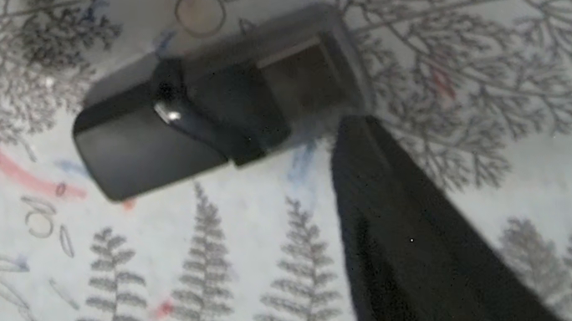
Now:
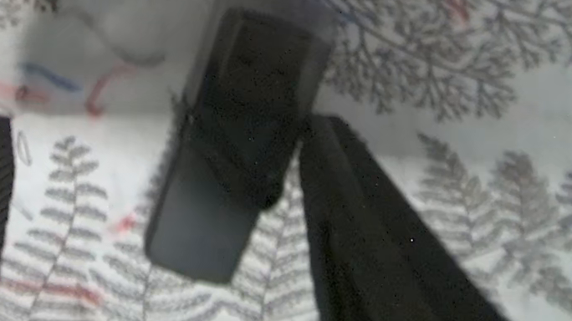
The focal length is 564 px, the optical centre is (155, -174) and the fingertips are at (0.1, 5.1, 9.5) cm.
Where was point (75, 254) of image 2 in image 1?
out of view
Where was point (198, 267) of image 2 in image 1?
out of view
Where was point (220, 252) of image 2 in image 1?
out of view
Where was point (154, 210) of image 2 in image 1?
[189, 294]
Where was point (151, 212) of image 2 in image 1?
[187, 296]
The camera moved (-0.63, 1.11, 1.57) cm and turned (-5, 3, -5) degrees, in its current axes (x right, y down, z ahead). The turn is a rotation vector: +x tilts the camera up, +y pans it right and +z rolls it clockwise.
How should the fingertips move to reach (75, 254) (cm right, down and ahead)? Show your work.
In image 1: out of view, so can't triangulate
Estimated depth ≈ 11.2 cm
Right of the camera ≈ -1.6 cm
Down from the camera ≈ 8.0 cm
Offset = (right, down, depth) - fingertips = (-1.6, 8.0, 11.2) - (0.1, 5.1, 9.5) = (-1.7, 2.9, 1.7) cm
Would the fingertips close on that exact spot? no
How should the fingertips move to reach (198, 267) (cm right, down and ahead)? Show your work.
In image 1: out of view, so can't triangulate
Estimated depth ≈ 10.0 cm
Right of the camera ≈ 0.8 cm
Down from the camera ≈ 7.3 cm
Offset = (right, down, depth) - fingertips = (0.8, 7.3, 10.0) - (0.1, 5.1, 9.5) = (0.7, 2.2, 0.5) cm
Would the fingertips close on that exact spot? no
